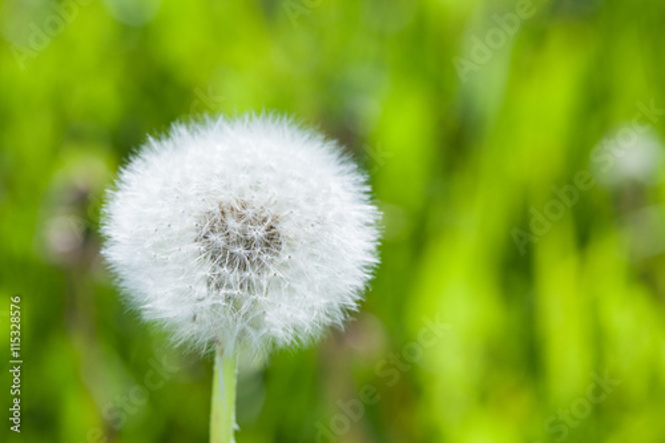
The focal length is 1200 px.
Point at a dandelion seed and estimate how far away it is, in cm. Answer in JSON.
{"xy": [241, 233], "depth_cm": 19.5}
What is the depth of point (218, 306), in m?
0.192
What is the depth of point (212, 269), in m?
0.194
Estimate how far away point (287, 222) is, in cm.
19.8
